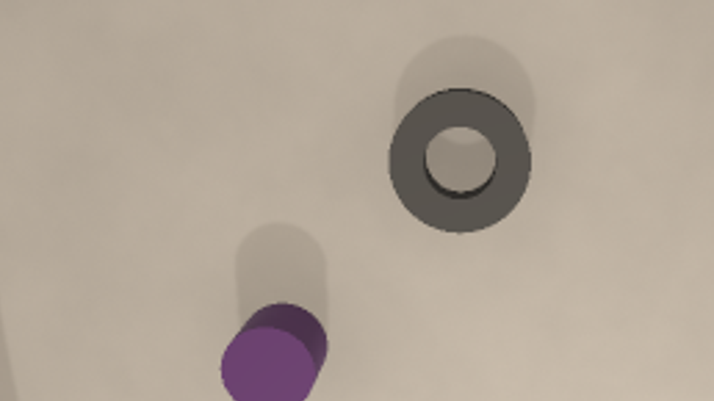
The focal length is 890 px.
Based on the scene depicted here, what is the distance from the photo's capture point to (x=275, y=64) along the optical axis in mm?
412

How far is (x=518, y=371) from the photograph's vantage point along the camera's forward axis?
0.425m

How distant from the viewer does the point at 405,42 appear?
0.402 meters

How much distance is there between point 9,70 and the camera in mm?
429

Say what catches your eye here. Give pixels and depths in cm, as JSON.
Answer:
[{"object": "cylinder", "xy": [275, 360], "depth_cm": 40.2}]

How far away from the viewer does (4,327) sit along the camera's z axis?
0.455 metres
